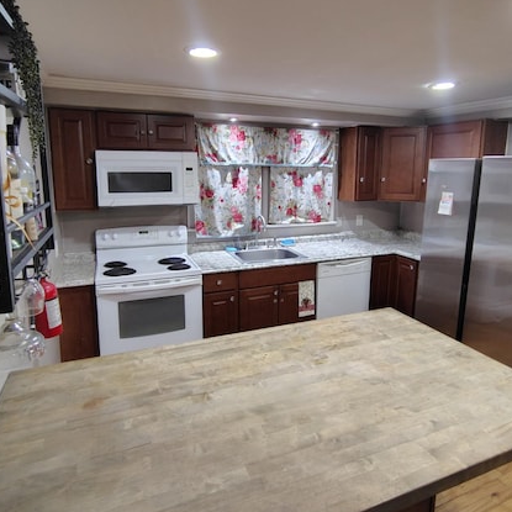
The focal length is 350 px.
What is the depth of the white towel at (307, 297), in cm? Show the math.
Opposite edges: (306, 280), (306, 317)
Real span ≈ 33.1 cm
Span in the image = 317 − 280 = 37 px
Distance from the camera = focal length × real span ÷ span in the image = 350 × 33.1 ÷ 37 = 313.1 cm
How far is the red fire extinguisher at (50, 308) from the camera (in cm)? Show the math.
Opposite edges: (47, 277), (47, 338)
Real span ≈ 20.0 cm
Span in the image = 338 − 277 = 61 px
Distance from the camera = focal length × real span ÷ span in the image = 350 × 20.0 ÷ 61 = 114.8 cm
